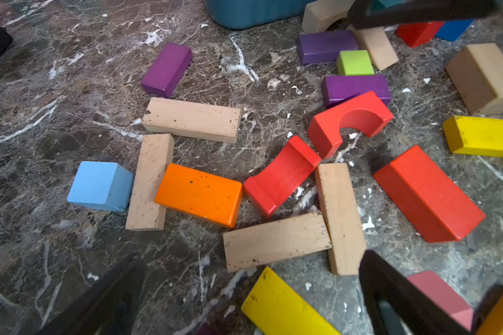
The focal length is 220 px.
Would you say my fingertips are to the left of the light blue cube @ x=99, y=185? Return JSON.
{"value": false}

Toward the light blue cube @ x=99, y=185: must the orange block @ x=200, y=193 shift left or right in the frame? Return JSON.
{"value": "left"}

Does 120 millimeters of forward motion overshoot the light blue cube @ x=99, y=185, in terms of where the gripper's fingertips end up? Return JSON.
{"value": true}

